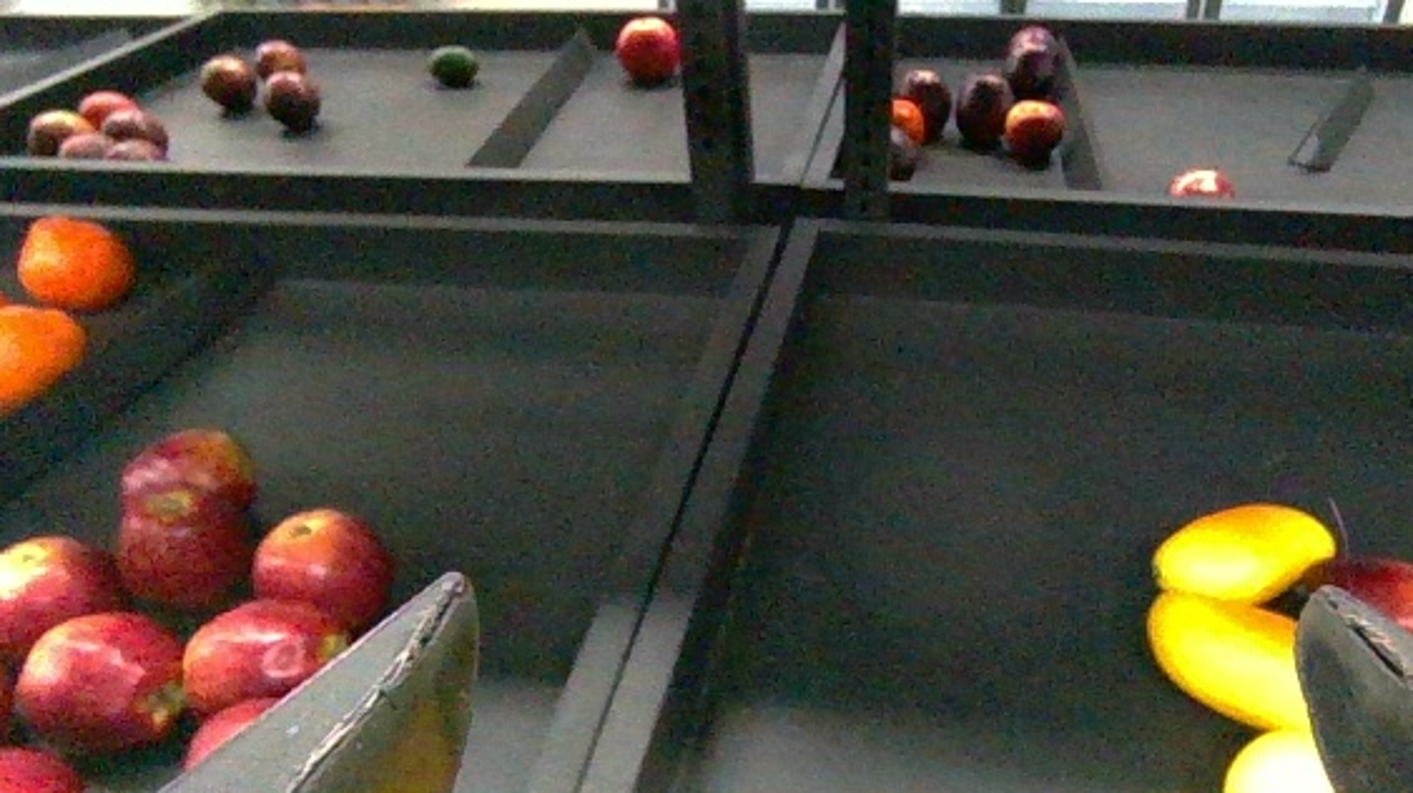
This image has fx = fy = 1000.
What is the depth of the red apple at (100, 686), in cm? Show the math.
Physical size: about 7.4 cm
Endpoints: (100, 613), (100, 751)
Size in pixels = 751 - 613 = 138 px
Depth = focal length * physical size / size in pixels = 1000 * 7.4 / 138 = 53.6 cm
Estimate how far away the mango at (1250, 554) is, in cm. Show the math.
Physical size: about 10.7 cm
Endpoints: (1155, 554), (1333, 554)
Size in pixels = 1333 - 1155 = 178 px
Depth = focal length * physical size / size in pixels = 1000 * 10.7 / 178 = 60.1 cm
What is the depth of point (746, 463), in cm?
66.8
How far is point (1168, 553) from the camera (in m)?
0.604
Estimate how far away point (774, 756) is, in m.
0.553
